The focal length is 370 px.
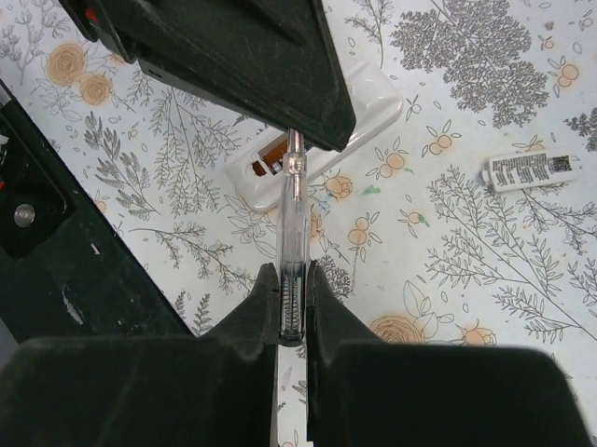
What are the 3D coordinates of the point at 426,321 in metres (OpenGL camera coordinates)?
(0.087, -0.064, -0.247)

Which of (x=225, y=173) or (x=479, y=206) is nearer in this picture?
(x=479, y=206)

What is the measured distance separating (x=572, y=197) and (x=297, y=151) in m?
0.212

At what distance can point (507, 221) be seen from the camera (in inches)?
9.66

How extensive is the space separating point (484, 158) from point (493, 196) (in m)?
0.027

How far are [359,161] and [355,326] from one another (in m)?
0.196

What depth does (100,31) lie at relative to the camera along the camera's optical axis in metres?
0.114

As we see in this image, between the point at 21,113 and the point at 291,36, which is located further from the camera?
the point at 21,113

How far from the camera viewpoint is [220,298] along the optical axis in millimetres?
273

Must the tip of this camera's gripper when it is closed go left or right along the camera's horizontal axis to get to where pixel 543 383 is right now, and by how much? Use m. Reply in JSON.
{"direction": "right", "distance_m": 0.023}

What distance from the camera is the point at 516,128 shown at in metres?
0.251

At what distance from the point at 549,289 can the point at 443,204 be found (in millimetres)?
87

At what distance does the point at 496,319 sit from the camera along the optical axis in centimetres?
24.0

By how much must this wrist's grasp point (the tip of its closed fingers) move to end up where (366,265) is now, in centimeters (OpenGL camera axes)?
(4.9, -0.8, -10.9)

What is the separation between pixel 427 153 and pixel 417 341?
5.16 inches

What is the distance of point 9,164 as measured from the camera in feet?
1.028

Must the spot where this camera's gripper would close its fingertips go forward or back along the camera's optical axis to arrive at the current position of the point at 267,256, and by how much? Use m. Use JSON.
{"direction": "forward", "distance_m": 0.122}

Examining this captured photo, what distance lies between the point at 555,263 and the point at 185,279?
25.9 centimetres

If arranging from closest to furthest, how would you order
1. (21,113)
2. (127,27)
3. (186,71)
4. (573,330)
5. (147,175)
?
(127,27), (186,71), (573,330), (147,175), (21,113)

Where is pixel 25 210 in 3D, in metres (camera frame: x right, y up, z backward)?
(-0.230, 0.014, -0.305)

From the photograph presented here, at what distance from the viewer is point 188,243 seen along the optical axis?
11.11 inches

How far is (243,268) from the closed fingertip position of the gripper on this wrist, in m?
0.130

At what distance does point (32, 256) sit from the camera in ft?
1.002

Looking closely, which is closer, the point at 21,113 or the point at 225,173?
the point at 225,173

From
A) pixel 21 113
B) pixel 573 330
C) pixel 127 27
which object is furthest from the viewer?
pixel 21 113

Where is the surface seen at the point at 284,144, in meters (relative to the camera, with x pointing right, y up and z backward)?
(-0.010, 0.059, -0.260)

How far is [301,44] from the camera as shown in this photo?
11.4 centimetres
